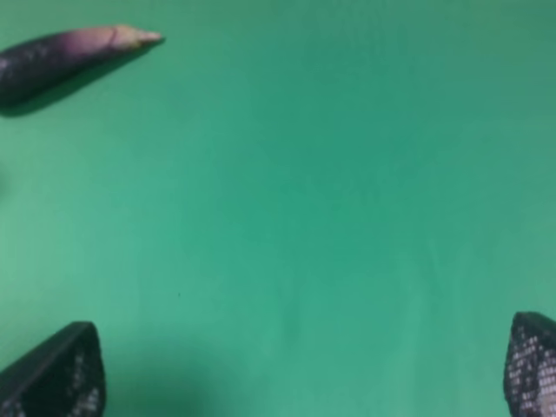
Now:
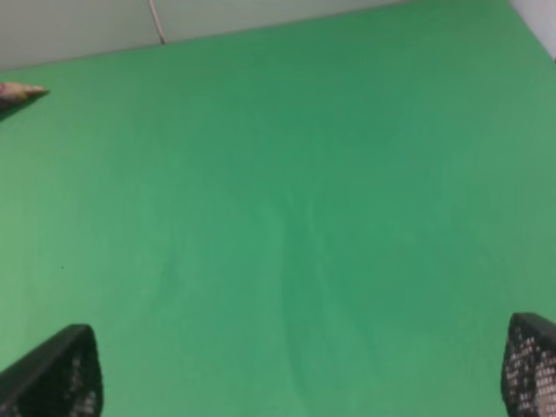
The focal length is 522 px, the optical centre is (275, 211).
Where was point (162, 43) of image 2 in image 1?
out of view
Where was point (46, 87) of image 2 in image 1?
[161, 34]
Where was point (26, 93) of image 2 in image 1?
[139, 41]
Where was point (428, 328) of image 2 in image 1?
out of view
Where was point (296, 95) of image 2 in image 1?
[459, 102]
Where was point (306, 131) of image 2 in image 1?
[466, 162]
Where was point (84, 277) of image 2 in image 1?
[205, 314]
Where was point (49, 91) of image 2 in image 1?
[163, 40]
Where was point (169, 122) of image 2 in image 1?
[302, 115]
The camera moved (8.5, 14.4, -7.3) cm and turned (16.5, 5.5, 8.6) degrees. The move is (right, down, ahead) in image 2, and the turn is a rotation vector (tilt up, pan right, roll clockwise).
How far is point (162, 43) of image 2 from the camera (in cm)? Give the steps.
Match in image 1: out of view, so can't triangulate
Estimated depth ≈ 64.2 cm
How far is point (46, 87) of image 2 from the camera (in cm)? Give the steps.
Match in image 1: (161, 34)
Lens distortion: small
Without the rotation = (161, 34) rotated by (-16.5, -5.5, -8.6) degrees = (100, 210)
Shift in y = 210 − 87 = 123 px
Pixels from centre = 210 − 211 = -1 px
Depth = (focal length × move down − pixels from centre × move ahead) / shift = (522 × 14.4 − (-1) × (-7.3)) / 123 = (7516.8 − 7.3) / 123 = 7509.5 / 123 = 61.1 cm
